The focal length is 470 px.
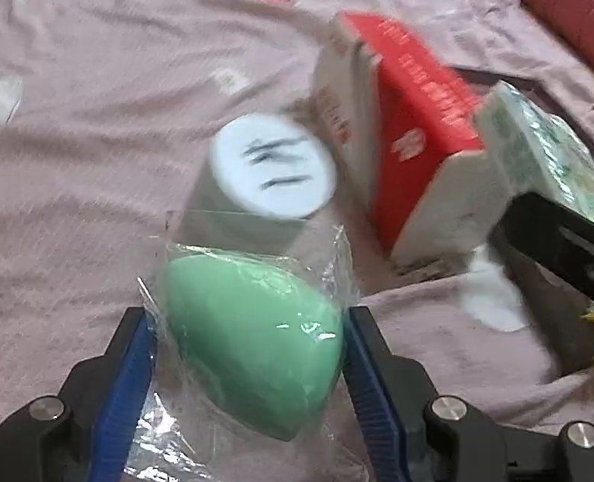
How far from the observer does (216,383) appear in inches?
4.21

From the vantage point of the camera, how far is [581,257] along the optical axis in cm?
11.5

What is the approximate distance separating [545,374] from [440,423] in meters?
0.239

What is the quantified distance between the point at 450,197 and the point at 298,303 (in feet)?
0.578

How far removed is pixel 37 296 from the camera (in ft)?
0.694

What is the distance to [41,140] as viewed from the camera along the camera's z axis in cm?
25.5

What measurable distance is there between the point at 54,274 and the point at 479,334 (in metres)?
0.246

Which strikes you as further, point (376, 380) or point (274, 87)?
point (274, 87)

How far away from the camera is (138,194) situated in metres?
0.268

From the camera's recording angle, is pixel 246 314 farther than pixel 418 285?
No

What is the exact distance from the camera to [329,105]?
0.351 metres

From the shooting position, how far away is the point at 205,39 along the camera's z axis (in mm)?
411

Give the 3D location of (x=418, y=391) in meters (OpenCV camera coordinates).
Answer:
(0.023, 0.029, 0.085)

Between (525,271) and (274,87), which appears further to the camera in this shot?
(274,87)

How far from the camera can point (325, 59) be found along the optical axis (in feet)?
1.146

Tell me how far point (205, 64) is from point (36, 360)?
0.287 meters

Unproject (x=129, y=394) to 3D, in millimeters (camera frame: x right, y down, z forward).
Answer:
(-33, 32, 88)

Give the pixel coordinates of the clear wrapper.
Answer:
(179, 455)
